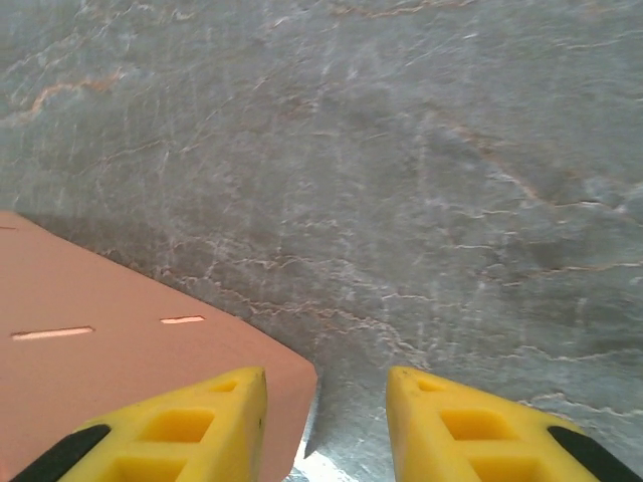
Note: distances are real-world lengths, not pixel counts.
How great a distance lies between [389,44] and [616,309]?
0.376ft

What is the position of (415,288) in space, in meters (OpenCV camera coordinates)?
(0.031, 0.018, 0.135)

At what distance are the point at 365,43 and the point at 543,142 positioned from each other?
2.94 inches

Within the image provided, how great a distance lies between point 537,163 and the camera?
12.1 centimetres

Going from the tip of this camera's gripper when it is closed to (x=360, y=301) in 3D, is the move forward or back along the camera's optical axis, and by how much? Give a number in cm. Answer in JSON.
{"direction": "forward", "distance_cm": 5.1}

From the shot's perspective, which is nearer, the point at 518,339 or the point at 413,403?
the point at 413,403

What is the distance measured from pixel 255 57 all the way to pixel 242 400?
0.149m

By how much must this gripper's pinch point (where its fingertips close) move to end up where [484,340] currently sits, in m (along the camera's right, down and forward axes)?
(0.050, -0.002, 0.031)

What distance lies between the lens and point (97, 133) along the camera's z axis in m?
0.220

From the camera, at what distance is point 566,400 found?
11.4 centimetres

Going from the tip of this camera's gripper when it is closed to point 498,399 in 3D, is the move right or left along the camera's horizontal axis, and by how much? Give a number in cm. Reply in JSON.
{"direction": "right", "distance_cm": 3.2}

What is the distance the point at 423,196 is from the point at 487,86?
0.135ft

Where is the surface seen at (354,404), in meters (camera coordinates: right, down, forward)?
(0.010, 0.061, 0.142)

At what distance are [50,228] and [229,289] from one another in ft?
0.465

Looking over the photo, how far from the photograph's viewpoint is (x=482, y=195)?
12.7cm

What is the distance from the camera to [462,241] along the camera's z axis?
0.129 meters

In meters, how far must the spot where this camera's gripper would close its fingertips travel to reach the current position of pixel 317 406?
0.063

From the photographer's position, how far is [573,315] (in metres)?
0.114

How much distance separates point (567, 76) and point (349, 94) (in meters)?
0.073

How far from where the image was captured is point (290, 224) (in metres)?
0.159

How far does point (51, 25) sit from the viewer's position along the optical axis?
24.8cm

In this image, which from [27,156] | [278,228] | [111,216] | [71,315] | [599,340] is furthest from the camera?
[27,156]

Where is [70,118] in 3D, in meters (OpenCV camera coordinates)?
(-0.153, -0.071, 0.233)

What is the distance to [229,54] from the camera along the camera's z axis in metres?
0.180

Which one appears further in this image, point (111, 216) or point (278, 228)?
point (111, 216)

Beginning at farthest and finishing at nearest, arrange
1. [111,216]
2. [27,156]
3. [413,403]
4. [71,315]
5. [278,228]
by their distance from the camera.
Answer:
[27,156], [111,216], [278,228], [71,315], [413,403]

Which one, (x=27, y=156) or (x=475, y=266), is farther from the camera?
(x=27, y=156)
